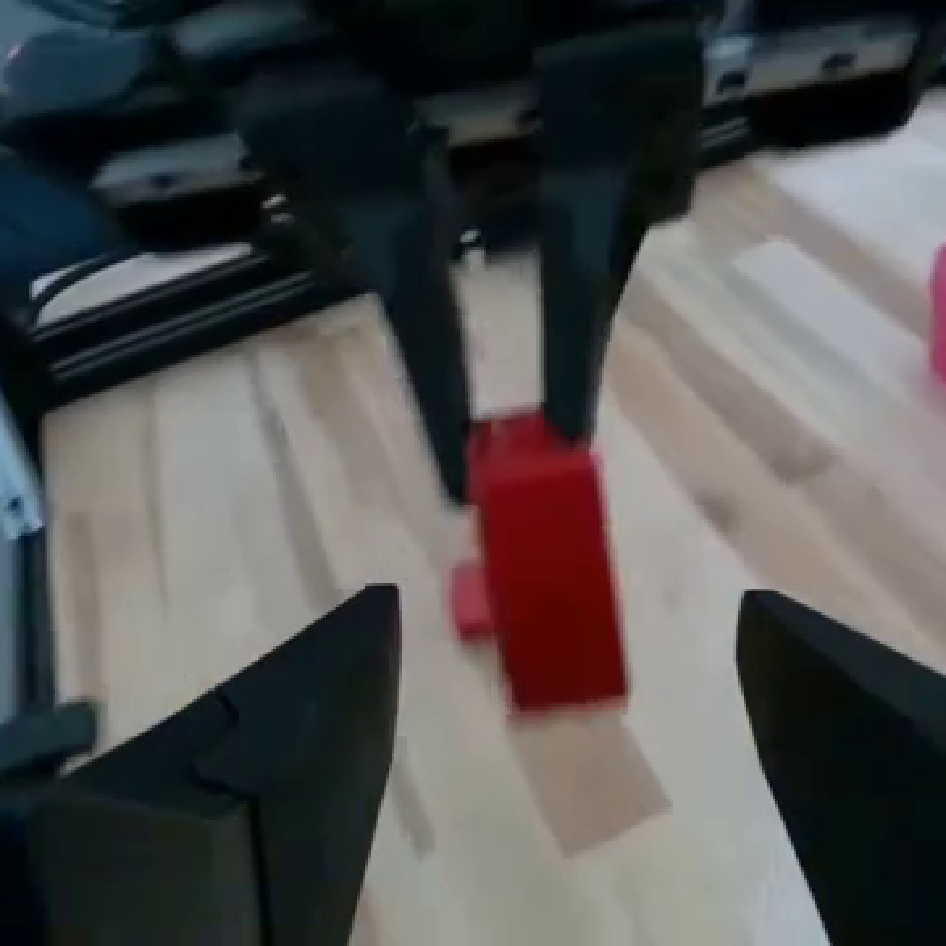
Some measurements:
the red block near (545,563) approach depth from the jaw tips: 4.0 cm
